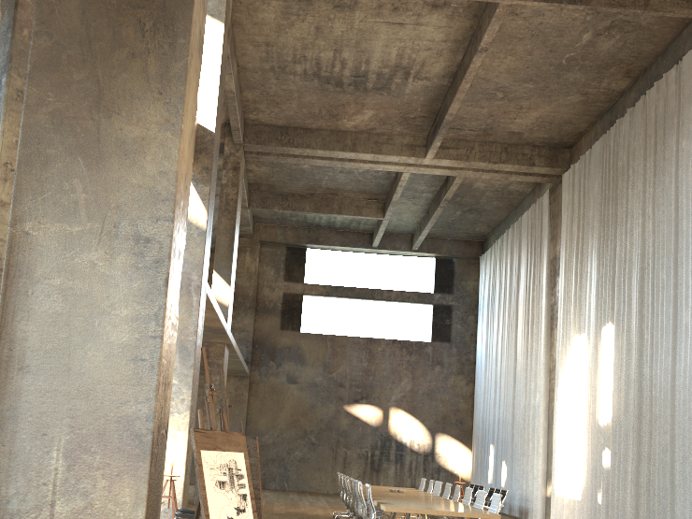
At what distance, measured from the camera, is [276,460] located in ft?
92.0

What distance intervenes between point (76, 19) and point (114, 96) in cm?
62

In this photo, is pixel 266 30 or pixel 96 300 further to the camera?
pixel 266 30

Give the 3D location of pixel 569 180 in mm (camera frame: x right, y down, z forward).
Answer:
(5383, -1862, 20521)

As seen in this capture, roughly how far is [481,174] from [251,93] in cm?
644

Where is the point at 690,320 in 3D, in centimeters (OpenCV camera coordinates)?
(554, 100, 1349)

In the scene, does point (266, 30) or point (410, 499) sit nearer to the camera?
point (410, 499)

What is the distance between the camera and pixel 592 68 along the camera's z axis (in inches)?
673

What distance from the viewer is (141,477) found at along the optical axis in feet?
16.8

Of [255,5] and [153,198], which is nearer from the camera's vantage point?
[153,198]

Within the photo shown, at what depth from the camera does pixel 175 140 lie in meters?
5.65

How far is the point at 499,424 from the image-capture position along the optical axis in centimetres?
2446

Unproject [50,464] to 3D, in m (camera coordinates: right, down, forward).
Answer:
(-1.90, 1.31, 5.09)

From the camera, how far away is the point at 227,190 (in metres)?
20.3

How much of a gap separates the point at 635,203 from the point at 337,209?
11338 millimetres

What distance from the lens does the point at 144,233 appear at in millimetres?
5482

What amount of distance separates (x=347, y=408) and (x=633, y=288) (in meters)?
14.6

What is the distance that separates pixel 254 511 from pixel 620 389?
11.9 metres

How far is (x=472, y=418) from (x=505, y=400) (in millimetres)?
5047

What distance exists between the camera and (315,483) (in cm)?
2798

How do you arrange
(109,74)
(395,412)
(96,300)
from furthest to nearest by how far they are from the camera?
1. (395,412)
2. (109,74)
3. (96,300)

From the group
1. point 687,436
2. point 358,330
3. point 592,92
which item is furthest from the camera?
point 358,330

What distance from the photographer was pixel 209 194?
41.6ft
